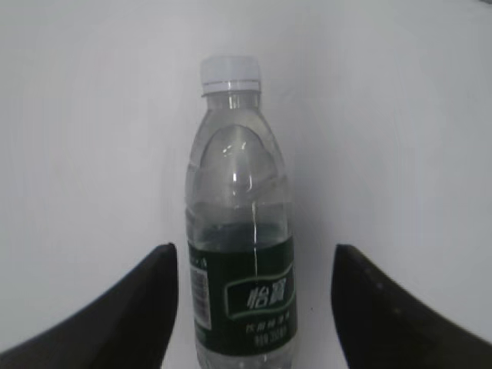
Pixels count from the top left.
Q1. depth of the bottle
Report lengths in inches. A rough figure will do. Digits only.
A1. 7

Q2. Gripper pointing at the bottle with under 0.7 inches of offset from its axis?
A2. Yes

